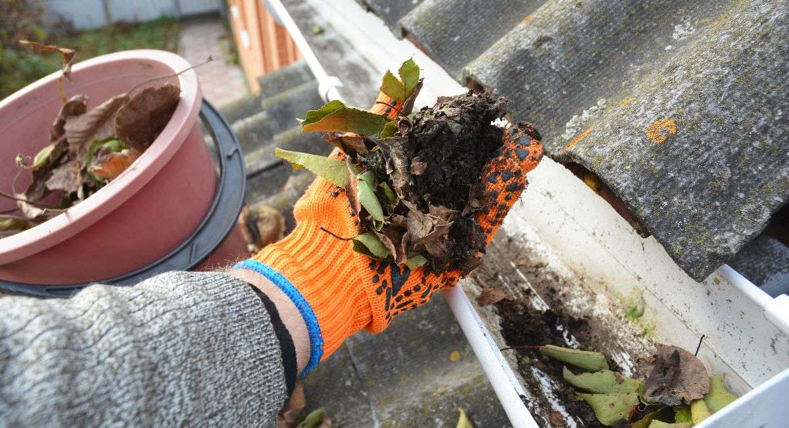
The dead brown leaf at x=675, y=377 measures four centimetres across.
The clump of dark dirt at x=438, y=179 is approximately nine centimetres in width.
